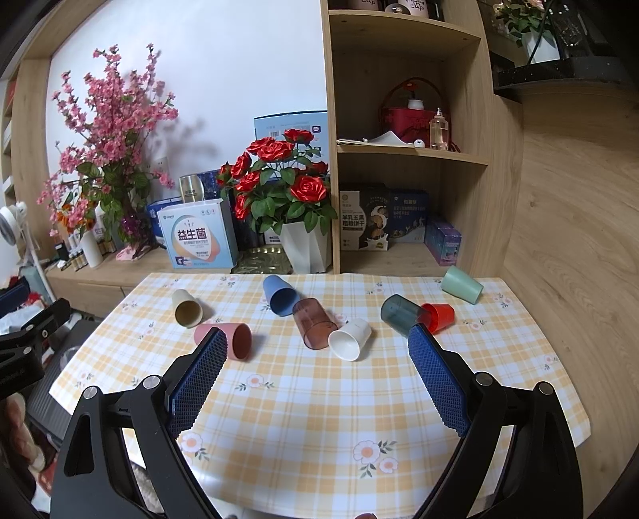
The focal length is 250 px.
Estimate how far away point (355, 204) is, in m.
0.809
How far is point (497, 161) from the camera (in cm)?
49.0
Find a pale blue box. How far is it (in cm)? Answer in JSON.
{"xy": [198, 235], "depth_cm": 78.4}
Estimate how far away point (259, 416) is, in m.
0.337
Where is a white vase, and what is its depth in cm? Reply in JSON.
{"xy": [309, 251], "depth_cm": 70.0}
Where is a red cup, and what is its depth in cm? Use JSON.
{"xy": [440, 316], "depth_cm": 44.2}
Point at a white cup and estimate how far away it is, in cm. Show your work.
Pixel: (347, 341)
Opposite edges: (338, 357), (358, 318)
Span in pixels = sqrt((358 - 338)^2 + (357 - 318)^2) = 44 px
Real span ≈ 8.4 cm
Depth = focal length * real span / span in pixels = 250 * 8.4 / 44 = 47.7 cm
